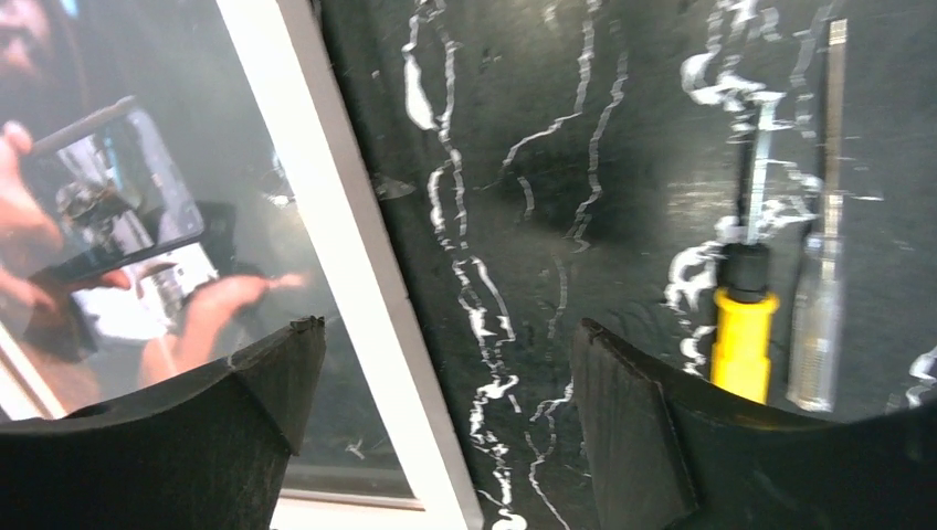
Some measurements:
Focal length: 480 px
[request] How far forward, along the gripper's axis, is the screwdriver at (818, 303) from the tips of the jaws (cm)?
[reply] 1.7 cm
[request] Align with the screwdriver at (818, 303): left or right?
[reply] right
